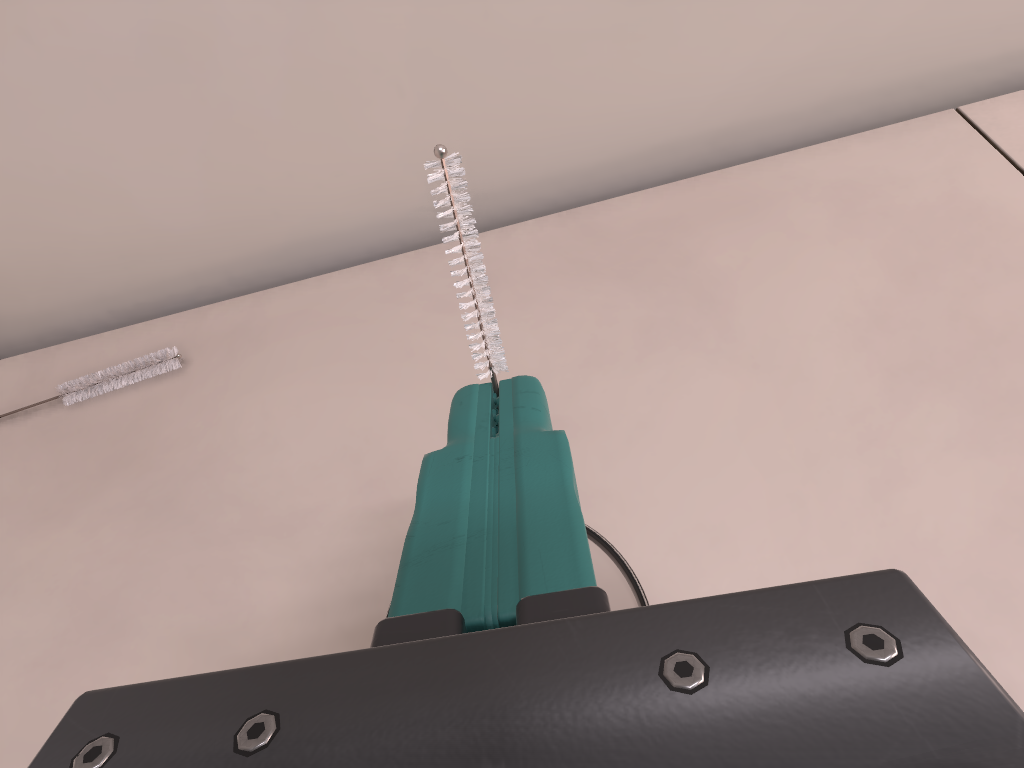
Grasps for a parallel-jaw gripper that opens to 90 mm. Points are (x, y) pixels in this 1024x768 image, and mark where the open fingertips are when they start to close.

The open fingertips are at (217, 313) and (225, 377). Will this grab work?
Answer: No

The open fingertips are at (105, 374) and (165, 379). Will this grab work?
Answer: No

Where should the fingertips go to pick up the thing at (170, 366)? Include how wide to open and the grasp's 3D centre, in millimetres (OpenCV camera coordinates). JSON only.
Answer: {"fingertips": [[124, 402], [127, 357]], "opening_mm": 35, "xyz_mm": [-238, -3, 360]}

